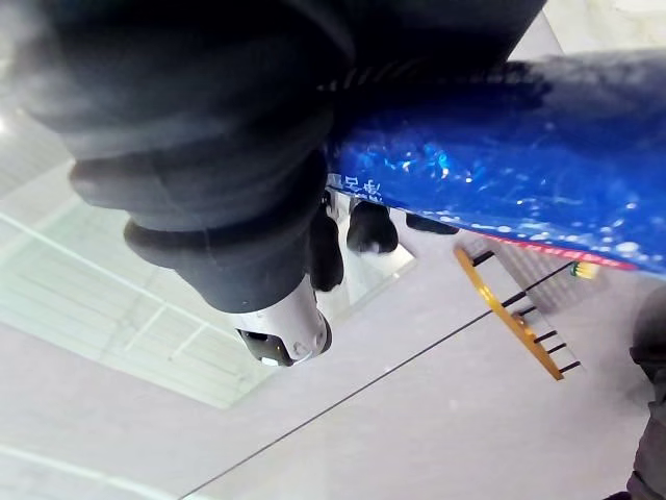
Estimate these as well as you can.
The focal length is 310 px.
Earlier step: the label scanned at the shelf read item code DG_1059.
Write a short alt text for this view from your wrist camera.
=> Robot wrist view above a pale floor
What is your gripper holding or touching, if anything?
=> A shiny blue package
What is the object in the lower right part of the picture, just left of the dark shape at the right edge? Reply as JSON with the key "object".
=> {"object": "curved golden-yellow bar with black pegs"}
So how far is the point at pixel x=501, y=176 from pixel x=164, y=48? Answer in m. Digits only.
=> 0.062
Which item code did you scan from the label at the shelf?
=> The item code I scanned at the shelf was DG_1059.
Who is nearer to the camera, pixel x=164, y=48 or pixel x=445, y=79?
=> pixel x=164, y=48
